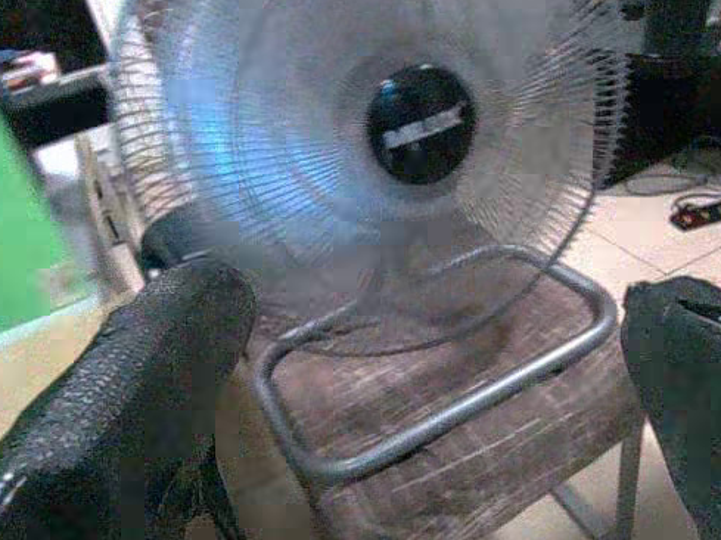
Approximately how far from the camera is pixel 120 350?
0.071 meters

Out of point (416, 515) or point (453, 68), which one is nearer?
point (453, 68)

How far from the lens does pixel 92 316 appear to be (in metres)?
0.400

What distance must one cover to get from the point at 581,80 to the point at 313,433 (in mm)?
422

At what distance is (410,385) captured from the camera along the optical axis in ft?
2.120

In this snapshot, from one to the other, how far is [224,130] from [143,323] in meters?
0.375

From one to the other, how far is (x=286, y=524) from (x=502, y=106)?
746mm

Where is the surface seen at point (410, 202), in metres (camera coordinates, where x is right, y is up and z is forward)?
(0.040, 0.054, 0.481)

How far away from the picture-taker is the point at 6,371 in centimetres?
38.3

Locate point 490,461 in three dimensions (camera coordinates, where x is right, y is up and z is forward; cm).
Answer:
(12.4, -18.2, 57.8)

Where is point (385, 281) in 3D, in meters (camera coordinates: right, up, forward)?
(0.022, -0.010, 0.533)

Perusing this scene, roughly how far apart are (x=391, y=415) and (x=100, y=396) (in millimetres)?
576

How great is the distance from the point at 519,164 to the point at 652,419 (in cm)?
44.3

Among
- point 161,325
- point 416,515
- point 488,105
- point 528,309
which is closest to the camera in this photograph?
point 161,325

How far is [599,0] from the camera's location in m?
0.473

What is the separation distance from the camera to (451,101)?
0.455 metres

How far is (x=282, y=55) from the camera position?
0.418 metres

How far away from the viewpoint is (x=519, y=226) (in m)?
0.552

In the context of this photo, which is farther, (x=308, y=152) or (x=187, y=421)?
(x=308, y=152)

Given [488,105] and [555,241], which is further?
[555,241]

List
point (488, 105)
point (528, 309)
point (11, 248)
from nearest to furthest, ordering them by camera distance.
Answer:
point (11, 248) → point (488, 105) → point (528, 309)

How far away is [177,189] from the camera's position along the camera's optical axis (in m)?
0.442
